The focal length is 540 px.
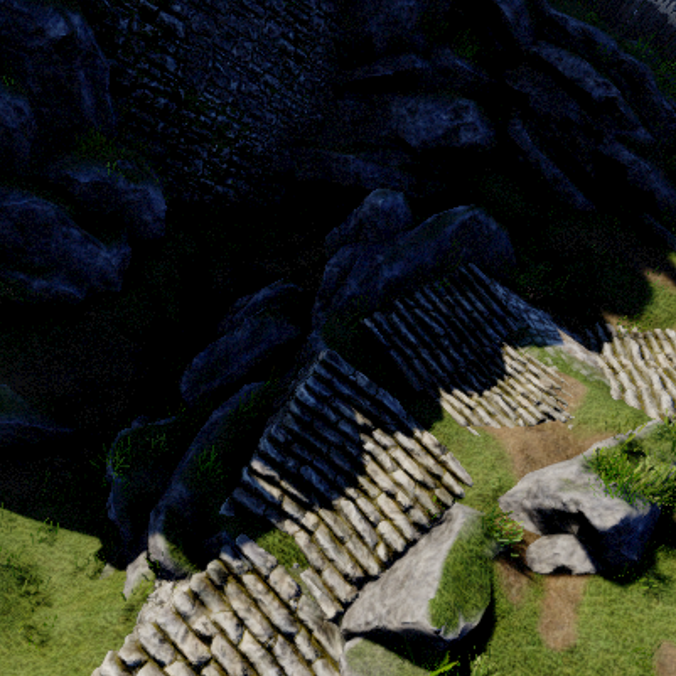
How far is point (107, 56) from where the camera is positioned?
15.2m

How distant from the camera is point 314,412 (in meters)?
10.9

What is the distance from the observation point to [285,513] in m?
9.89

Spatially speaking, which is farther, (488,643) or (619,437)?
(619,437)

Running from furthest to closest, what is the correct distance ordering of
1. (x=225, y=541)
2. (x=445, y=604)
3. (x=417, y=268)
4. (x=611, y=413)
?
(x=417, y=268) → (x=611, y=413) → (x=225, y=541) → (x=445, y=604)

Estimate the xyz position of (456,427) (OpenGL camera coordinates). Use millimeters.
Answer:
(2533, -1970, -11799)

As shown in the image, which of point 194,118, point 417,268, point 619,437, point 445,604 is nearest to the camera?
point 445,604

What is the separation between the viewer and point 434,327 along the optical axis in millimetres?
13438

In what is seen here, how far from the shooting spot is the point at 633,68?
54.9ft

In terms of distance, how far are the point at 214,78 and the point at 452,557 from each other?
15.1m

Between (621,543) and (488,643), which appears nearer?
(488,643)

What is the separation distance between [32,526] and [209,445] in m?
4.44

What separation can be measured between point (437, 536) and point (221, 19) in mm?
15249

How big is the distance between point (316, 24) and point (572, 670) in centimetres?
1755

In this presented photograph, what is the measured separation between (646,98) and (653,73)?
686mm

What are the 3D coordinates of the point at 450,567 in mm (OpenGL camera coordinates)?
(1842, -3797, -8862)

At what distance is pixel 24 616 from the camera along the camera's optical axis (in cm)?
913

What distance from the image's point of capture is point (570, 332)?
15.8 meters

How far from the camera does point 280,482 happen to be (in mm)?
9996

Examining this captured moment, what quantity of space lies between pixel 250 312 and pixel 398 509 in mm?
7584

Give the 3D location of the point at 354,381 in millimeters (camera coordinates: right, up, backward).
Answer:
(330, -951, -11360)

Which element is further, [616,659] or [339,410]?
[339,410]

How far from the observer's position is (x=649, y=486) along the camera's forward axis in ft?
31.7
